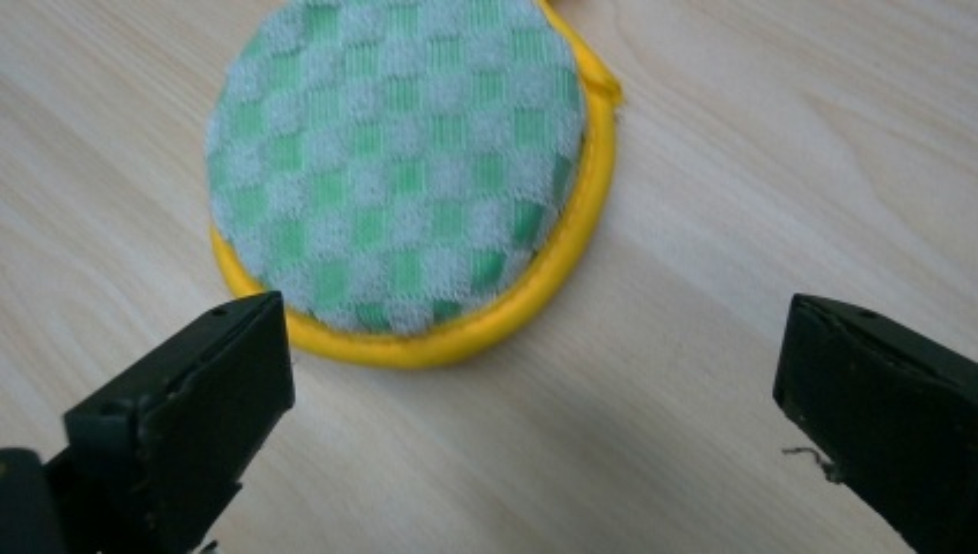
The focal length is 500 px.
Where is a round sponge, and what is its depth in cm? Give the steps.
Position in the image: (397, 174)
Endpoints: (208, 183), (610, 183)
Apparent size = 610 - 208 = 402 px
Real size ≈ 10.9 cm
Depth = focal length * real size / apparent size = 500 * 10.9 / 402 = 13.6 cm
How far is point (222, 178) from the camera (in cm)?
13.3
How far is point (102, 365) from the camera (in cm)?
15.8
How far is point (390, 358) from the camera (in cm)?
12.9
